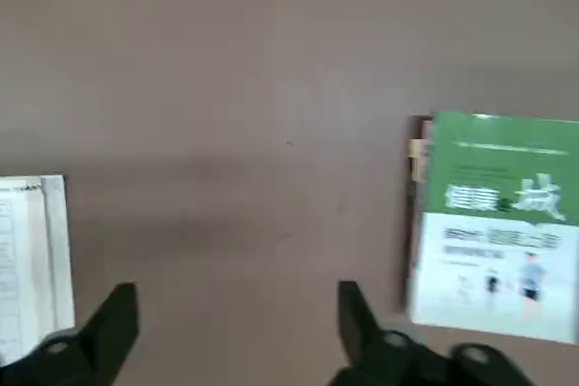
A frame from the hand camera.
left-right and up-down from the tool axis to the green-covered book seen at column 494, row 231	26.3 centimetres right, 6.2 centimetres down
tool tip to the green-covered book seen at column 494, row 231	37.4 centimetres
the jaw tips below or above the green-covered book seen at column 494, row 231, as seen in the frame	below
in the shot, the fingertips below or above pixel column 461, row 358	above
